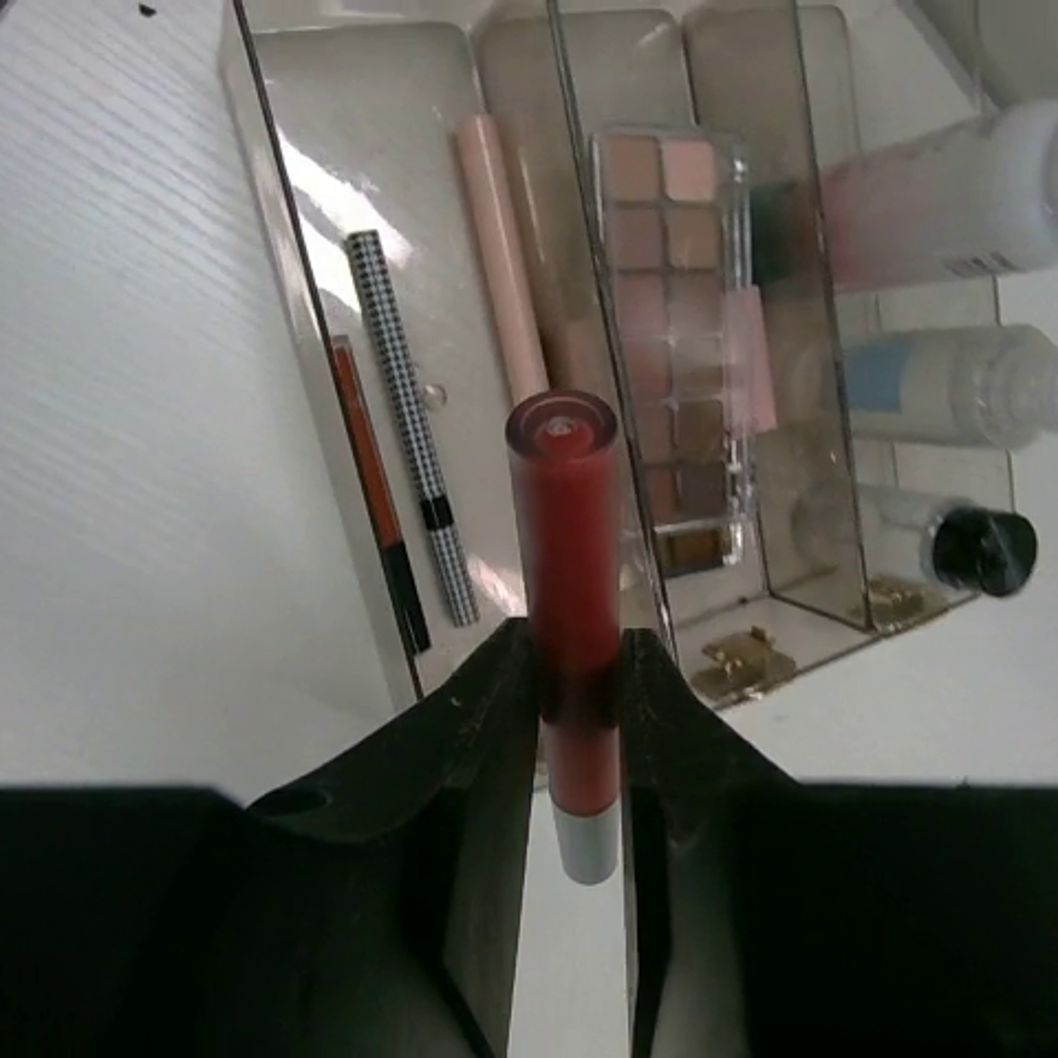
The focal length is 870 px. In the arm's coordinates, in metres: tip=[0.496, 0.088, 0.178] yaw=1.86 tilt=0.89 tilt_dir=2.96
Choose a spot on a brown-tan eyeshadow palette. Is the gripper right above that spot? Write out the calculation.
Brown-tan eyeshadow palette: pixel (673, 197)
Spot straight below the gripper: (372, 546)
Gap right in the picture ~ 0.087 m
Gap up in the picture ~ 0.110 m
Picture right, in the arm's axes = (cos(yaw), sin(yaw)) = (cos(1.86), sin(1.86)) = (-0.285, 0.958)
Picture up, in the arm's axes = (-sin(yaw), cos(yaw)) = (-0.958, -0.285)
Move = gap right * picture right + gap up * picture up = 0.087 * (-0.285, 0.958) + 0.110 * (-0.958, -0.285) = (-0.130, 0.052) m
Target = tip + move = (0.496, 0.088) + (-0.130, 0.052) = (0.366, 0.140) m
Distance to move = sqrt((-0.130)**2 + 0.052**2) = 0.140 m
Lined up (within 0.02 m)? 0.140 >= 0.02, so no
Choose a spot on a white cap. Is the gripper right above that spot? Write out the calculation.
White cap: pixel (585, 836)
Spot straight below the gripper: (372, 546)
Gap right in the picture ~ 0.004 m
Gap up in the picture ~ -0.039 m
Picture right, in the arm's axes = (cos(yaw), sin(yaw)) = (cos(1.86), sin(1.86)) = (-0.285, 0.958)
Picture up, in the arm's axes = (-sin(yaw), cos(yaw)) = (-0.958, -0.285)
Move = gap right * picture right + gap up * picture up = 0.004 * (-0.285, 0.958) + (-0.039) * (-0.958, -0.285) = (0.036, 0.015) m
Target = tip + move = (0.496, 0.088) + (0.036, 0.015) = (0.532, 0.103) m
Distance to move = sqrt(0.036**2 + 0.015**2) = 0.039 m
Lined up (within 0.02 m)? 0.039 >= 0.02, so no
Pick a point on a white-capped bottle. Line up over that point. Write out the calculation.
White-capped bottle: pixel (973, 386)
Spot straight below the gripper: (372, 546)
Gap right in the picture ~ 0.162 m
Gap up in the picture ~ 0.051 m
Picture right, in the arm's axes = (cos(yaw), sin(yaw)) = (cos(1.86), sin(1.86)) = (-0.285, 0.958)
Picture up, in the arm's axes = (-sin(yaw), cos(yaw)) = (-0.958, -0.285)
Move = gap right * picture right + gap up * picture up = 0.162 * (-0.285, 0.958) + 0.051 * (-0.958, -0.285) = (-0.095, 0.141) m
Target = tip + move = (0.496, 0.088) + (-0.095, 0.141) = (0.401, 0.229) m
Distance to move = sqrt((-0.095)**2 + 0.141**2) = 0.170 m
Lined up before moving (within 0.02 m)? 0.170 >= 0.02, so no
